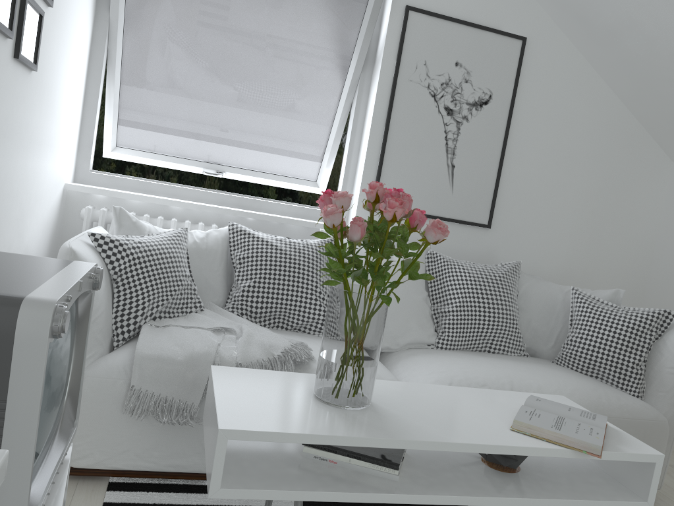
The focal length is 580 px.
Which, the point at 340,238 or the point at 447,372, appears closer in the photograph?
the point at 340,238

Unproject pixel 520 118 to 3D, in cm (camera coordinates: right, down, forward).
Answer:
(103, -76, 330)

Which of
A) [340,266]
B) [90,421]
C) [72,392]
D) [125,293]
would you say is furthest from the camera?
[125,293]

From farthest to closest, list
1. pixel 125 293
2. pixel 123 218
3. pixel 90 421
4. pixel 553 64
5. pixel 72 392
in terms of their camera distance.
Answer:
pixel 553 64 → pixel 123 218 → pixel 125 293 → pixel 90 421 → pixel 72 392

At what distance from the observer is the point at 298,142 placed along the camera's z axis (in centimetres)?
341

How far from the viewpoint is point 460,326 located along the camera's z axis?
8.79ft

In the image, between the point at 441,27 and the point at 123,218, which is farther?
the point at 441,27

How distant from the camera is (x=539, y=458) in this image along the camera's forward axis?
178cm

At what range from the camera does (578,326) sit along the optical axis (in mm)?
2724

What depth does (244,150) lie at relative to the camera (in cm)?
340

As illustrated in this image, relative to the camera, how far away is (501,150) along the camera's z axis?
3.28 metres

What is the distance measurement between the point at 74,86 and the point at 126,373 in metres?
1.42

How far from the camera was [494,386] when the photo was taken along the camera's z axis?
91.4 inches

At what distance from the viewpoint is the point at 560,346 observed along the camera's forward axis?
9.37 feet

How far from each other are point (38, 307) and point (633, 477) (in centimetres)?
162

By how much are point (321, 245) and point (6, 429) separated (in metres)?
1.99

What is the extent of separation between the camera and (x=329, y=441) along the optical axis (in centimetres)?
134

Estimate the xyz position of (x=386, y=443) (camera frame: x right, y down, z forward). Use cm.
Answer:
(12, 45, 138)

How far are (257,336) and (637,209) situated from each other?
8.59ft

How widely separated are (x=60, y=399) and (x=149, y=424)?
99cm

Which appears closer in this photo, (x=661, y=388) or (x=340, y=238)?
(x=340, y=238)

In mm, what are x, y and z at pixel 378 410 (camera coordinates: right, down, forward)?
(111, 420, 1565)

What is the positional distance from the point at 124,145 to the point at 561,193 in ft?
8.28
